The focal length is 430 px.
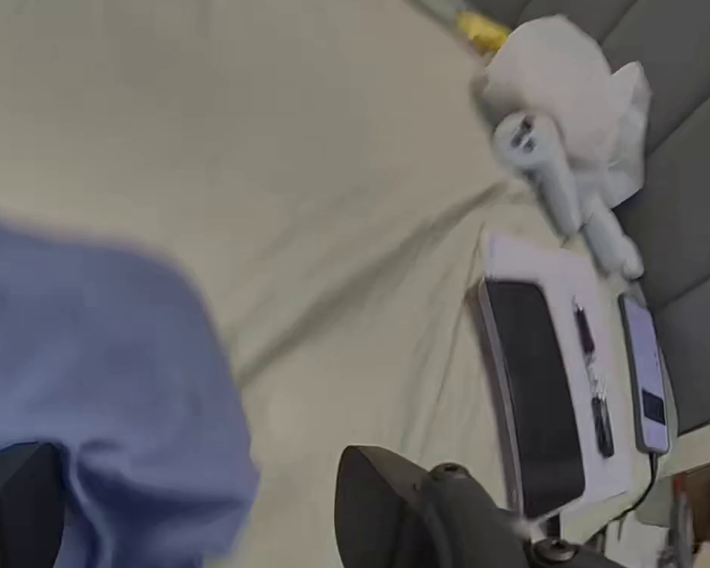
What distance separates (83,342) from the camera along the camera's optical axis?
5.56 inches

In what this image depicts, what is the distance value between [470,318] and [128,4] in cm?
33.1

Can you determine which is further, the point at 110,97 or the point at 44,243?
the point at 110,97

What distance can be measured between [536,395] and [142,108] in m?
0.31

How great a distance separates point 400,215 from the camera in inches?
11.20

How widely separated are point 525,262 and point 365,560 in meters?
0.29

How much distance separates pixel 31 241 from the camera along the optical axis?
5.77 inches

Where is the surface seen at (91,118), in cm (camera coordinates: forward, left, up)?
(19.1, 13.8, 9.2)

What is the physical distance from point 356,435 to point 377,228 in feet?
0.41

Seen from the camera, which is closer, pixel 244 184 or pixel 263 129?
pixel 244 184

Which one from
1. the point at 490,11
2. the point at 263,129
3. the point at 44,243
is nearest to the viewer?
the point at 44,243

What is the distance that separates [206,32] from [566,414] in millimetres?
382

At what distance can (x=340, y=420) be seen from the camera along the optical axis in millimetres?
196

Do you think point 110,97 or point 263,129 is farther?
point 263,129

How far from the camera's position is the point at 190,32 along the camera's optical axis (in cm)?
26.6

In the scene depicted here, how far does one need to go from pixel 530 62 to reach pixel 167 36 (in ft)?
1.27

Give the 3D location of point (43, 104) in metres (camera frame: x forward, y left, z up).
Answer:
(0.178, 0.163, 0.100)

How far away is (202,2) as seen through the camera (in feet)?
0.96

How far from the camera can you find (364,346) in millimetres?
222

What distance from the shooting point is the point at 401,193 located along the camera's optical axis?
29.7cm

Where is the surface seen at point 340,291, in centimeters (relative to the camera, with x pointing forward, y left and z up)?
(22.8, 0.8, -0.4)

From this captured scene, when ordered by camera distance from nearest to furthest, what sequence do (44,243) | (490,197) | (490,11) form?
(44,243) → (490,197) → (490,11)

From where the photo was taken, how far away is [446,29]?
0.54 meters
